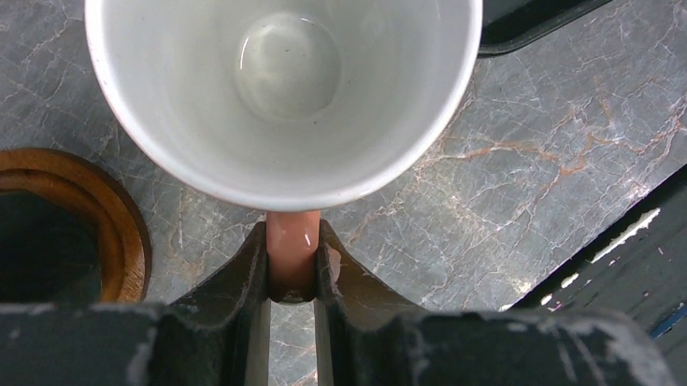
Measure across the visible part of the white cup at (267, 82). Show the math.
True size ≈ 7.3 cm
Edges: (100, 82), (466, 82)
Apparent size = 466 − 100 = 366 px
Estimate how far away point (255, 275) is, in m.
0.095
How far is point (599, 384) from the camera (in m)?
0.030
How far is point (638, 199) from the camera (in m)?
0.219
